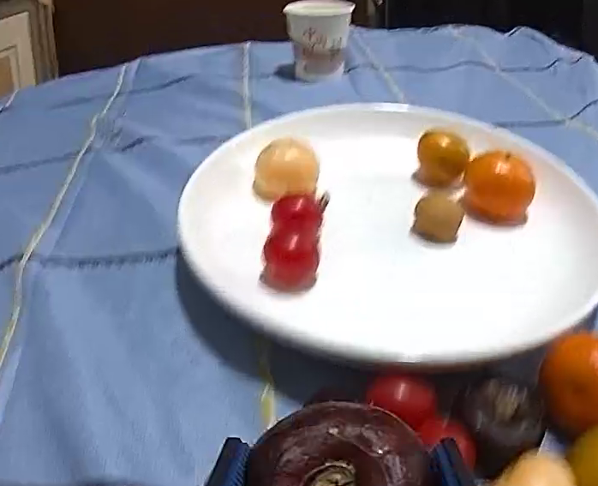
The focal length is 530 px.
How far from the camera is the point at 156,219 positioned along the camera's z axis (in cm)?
35.5

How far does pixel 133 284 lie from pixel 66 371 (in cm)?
7.4

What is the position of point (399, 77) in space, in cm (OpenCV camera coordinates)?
(11.0, -18.9, 57.0)

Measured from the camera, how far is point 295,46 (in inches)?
21.64

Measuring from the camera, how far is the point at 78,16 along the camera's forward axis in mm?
1193

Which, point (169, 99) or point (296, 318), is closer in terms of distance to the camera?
point (296, 318)

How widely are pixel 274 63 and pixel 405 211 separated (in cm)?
36.1

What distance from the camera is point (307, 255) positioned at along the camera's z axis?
0.888ft

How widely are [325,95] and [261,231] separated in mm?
261

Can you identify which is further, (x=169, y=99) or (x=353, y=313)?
(x=169, y=99)

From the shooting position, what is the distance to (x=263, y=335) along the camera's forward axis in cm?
26.5

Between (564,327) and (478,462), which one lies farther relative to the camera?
(564,327)

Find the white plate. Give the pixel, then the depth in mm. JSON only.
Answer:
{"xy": [433, 316], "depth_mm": 260}

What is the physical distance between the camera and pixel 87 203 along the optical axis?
38.0 cm

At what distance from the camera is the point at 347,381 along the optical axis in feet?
0.779

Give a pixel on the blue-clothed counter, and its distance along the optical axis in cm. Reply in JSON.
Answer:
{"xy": [47, 359], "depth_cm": 25.2}

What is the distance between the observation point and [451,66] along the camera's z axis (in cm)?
60.3

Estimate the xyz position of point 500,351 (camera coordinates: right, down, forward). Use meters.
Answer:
(0.083, 0.043, 0.202)

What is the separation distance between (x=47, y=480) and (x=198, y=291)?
5.29 inches
